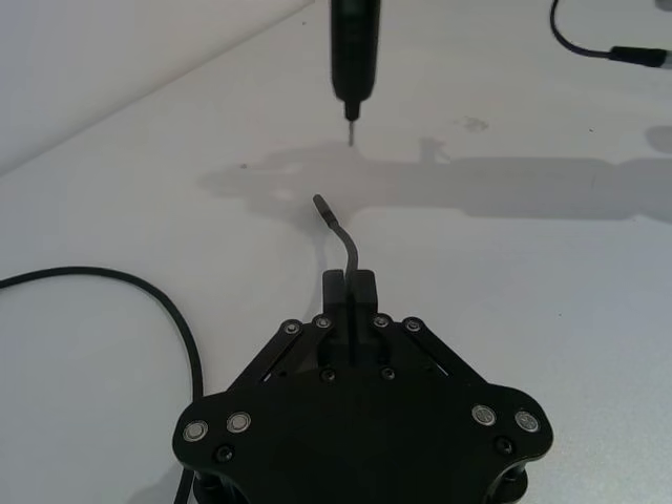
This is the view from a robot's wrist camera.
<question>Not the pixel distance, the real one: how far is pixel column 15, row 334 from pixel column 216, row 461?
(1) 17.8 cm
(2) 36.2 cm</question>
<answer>(1)</answer>
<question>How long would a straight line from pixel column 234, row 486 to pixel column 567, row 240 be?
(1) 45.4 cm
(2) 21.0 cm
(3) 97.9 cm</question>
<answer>(2)</answer>
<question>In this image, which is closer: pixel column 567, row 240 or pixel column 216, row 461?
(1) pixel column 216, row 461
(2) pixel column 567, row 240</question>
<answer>(1)</answer>
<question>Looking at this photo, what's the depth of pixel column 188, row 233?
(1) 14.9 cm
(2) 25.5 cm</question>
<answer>(2)</answer>
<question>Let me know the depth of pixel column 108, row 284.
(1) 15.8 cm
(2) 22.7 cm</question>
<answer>(2)</answer>
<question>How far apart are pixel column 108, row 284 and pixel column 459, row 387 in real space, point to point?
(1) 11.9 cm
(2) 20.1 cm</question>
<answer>(2)</answer>
